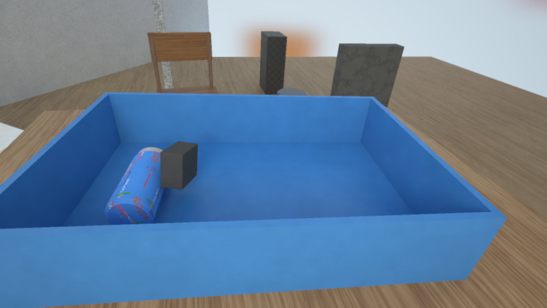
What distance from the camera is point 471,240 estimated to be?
0.356 meters

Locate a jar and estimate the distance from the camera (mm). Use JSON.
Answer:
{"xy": [137, 190], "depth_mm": 421}

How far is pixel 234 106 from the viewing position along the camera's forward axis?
0.642m

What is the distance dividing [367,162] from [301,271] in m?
0.365

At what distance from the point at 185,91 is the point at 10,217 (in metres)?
1.861

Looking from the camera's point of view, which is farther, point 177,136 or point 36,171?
point 177,136

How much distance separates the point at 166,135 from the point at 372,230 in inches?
20.10

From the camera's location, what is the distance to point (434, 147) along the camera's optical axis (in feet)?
2.395

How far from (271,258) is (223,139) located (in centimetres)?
40.0

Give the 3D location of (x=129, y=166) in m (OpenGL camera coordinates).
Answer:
(-0.243, -0.021, -0.481)

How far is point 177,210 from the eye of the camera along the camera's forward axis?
48.3cm

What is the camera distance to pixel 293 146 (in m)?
0.689

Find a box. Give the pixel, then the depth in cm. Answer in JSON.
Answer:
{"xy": [178, 165], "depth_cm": 45.4}

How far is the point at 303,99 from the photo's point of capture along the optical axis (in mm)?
650

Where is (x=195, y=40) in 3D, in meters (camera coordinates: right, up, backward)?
(-0.553, 0.803, -2.007)

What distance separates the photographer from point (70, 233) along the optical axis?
285 mm

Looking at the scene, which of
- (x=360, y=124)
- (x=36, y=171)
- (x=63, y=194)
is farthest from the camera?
(x=360, y=124)

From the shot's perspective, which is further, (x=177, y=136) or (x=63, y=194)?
(x=177, y=136)

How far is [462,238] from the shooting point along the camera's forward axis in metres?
0.352
